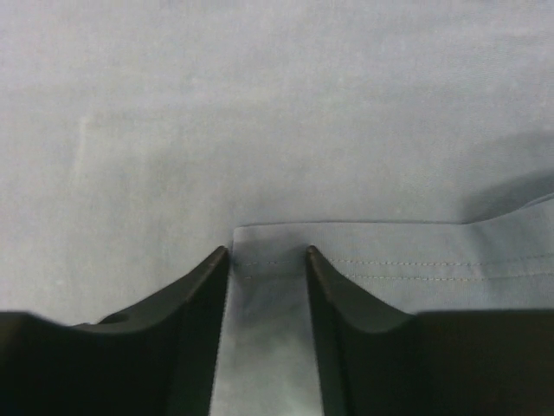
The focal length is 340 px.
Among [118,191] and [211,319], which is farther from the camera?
[118,191]

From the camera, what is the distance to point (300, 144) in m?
0.15

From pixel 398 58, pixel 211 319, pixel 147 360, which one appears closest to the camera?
pixel 147 360

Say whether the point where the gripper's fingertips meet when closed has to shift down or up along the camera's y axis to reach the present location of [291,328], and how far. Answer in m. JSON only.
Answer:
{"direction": "down", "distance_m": 0.035}

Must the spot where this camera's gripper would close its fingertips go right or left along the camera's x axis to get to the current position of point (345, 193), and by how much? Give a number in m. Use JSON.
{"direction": "right", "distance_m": 0.036}

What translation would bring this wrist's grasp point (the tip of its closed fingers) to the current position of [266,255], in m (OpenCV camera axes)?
(0.000, 0.001, 0.007)

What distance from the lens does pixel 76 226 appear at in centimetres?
16.1

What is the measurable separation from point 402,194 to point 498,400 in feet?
0.42

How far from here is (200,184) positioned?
15.6 centimetres

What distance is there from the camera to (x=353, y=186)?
0.15 meters

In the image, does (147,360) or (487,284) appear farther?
(487,284)

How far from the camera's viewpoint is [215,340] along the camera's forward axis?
113mm

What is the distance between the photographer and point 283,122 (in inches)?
5.95

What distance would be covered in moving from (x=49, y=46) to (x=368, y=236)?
17.0 cm

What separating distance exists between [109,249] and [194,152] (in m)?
0.06

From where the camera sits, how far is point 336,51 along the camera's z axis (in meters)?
0.15

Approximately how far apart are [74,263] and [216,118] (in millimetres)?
98

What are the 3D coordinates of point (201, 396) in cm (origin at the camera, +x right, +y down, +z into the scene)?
(-2.2, 5.2, 9.4)

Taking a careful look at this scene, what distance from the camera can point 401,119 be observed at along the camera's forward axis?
148 mm

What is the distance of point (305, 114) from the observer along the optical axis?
150mm

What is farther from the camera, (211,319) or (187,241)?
(187,241)

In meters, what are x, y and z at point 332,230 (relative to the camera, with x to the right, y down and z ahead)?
(0.024, 0.009, 0.153)

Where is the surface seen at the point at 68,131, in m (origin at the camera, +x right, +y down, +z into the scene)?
(-0.099, -0.037, 0.157)

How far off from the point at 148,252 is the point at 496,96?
17.1cm

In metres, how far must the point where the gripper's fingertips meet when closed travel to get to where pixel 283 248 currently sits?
0.01

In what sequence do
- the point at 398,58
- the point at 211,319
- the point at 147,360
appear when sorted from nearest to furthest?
1. the point at 147,360
2. the point at 211,319
3. the point at 398,58

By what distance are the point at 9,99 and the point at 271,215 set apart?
13.5 centimetres
